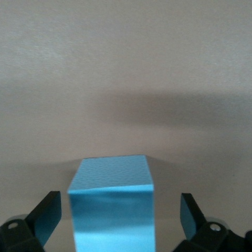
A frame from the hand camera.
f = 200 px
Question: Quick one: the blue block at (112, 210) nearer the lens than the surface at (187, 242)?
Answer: no

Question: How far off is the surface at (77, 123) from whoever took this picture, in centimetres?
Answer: 19.3

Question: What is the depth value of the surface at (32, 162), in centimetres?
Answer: 20.0

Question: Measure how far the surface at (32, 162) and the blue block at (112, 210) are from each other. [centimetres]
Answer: 10.5

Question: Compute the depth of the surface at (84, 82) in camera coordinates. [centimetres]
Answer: 18.6

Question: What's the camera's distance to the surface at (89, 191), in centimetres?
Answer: 13.5

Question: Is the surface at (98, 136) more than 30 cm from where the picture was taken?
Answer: no

